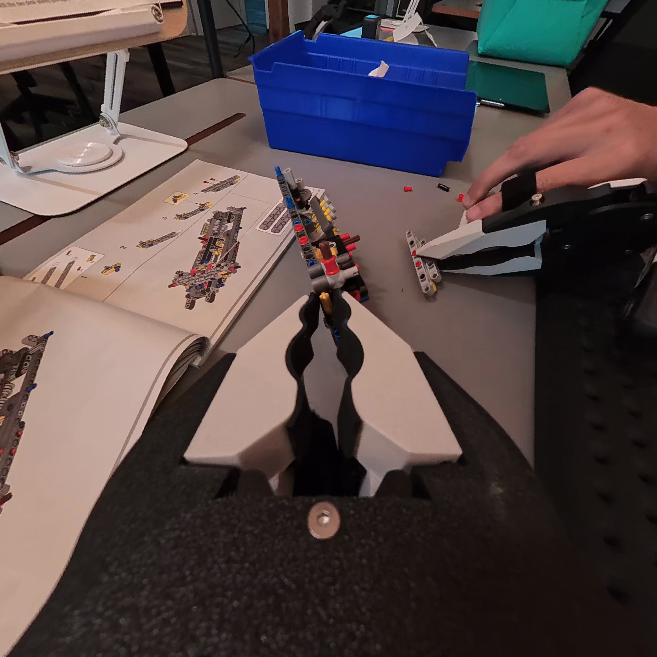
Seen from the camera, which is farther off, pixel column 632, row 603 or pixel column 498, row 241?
Pixel column 498, row 241.
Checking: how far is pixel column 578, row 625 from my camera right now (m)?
About 0.040 metres.
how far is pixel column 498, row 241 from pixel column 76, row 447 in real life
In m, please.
About 0.323 metres.
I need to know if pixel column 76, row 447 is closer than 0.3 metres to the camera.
Yes.
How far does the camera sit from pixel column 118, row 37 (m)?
About 0.276 metres.
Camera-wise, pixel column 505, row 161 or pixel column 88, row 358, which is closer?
Pixel column 88, row 358.
